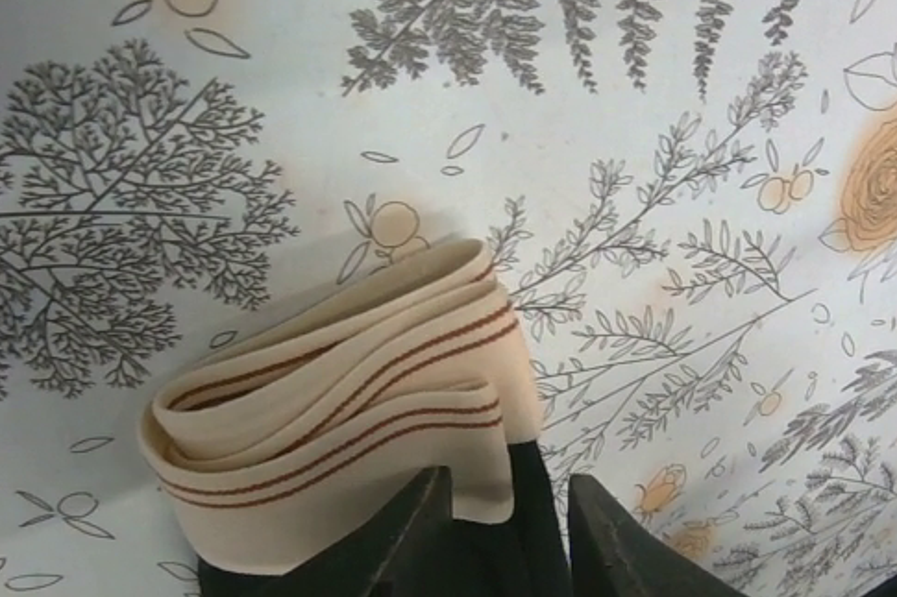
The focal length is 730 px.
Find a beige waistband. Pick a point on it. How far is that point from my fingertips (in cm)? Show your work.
Where the fingertips would meet: pixel (507, 488), depth ≈ 14.9 cm
Beige waistband: pixel (276, 444), depth ≈ 13.2 cm
Forward = object depth − fingertip depth = 13.2 − 14.9 = -1.7 cm
Right of the fingertips ≈ -4.2 cm
Down from the fingertips ≈ -1.0 cm
Total distance = √(forward² + right² + down²) = √((-1.7)² + (-4.2)² + (-1.0)²) = 4.6 cm
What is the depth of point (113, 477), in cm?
14.7
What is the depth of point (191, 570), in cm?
16.8
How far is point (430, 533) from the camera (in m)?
0.116
